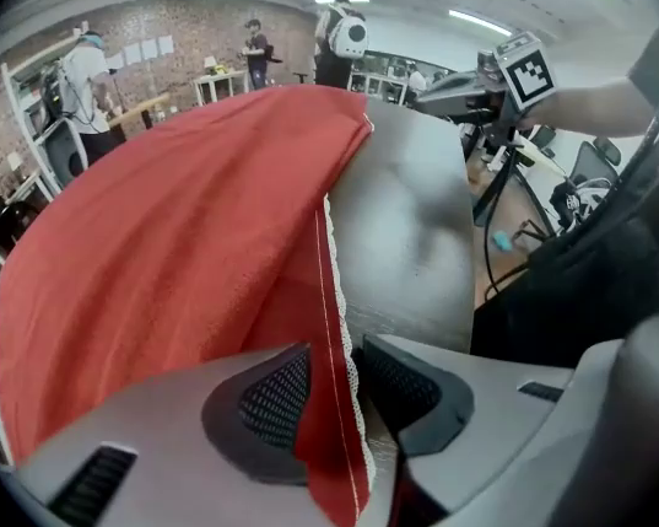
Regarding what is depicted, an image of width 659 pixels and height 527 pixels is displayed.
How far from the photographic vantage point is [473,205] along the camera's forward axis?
4.671ft

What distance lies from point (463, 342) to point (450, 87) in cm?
31.5

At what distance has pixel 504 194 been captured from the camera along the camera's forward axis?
1.662 m

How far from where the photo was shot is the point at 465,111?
6.29 inches

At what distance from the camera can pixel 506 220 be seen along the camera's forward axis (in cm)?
138.6

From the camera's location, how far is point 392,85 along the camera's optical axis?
120.52 inches

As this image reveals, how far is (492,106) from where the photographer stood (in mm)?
134

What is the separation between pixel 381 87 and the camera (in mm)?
3147

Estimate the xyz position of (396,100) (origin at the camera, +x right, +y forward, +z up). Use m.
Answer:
(1.503, 3.090, 3.683)

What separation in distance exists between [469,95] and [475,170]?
2785mm

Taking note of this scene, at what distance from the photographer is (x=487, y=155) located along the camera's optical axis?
6.713 ft

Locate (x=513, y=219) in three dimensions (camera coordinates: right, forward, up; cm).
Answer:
(196.4, 141.3, 42.2)

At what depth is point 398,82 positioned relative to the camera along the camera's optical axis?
2314mm

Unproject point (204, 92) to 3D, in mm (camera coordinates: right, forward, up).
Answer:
(-2342, 2166, 2981)
